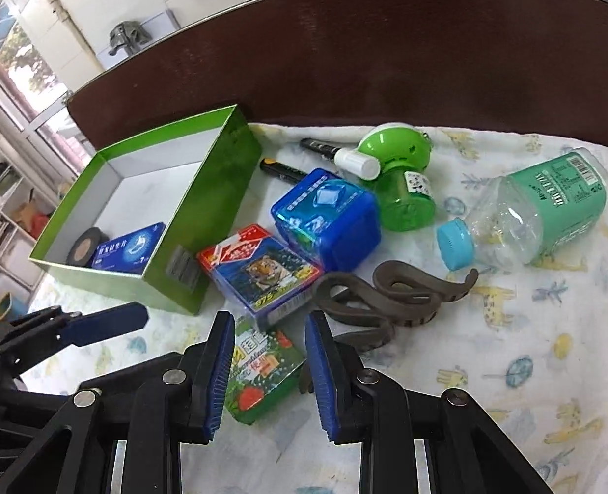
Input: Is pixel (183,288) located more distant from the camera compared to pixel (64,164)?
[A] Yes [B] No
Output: [B]
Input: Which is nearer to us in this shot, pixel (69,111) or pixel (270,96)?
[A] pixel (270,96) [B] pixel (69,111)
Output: [A]
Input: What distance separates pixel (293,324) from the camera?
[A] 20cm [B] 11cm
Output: [A]
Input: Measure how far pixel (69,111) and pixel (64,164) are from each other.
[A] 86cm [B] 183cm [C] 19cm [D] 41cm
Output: [B]
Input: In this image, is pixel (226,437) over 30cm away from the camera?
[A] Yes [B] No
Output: [B]
